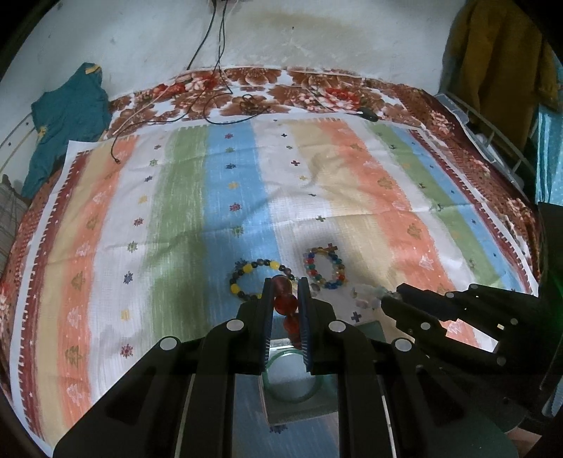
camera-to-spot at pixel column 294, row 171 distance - 0.433 meters
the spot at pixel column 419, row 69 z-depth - 0.724 meters
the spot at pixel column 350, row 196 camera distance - 0.401 meters
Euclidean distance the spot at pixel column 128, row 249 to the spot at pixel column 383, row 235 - 0.440 meters
